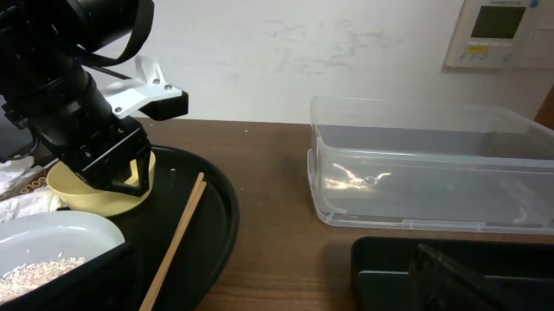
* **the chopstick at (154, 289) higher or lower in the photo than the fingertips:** lower
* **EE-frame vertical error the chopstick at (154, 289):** 137 mm down
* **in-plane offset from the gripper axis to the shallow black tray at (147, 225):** 153 mm left and 144 mm down
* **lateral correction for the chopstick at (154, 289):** 105 mm left
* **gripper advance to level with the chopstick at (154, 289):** 99 mm
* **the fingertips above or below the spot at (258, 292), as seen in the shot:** above
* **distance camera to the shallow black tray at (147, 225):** 333 mm
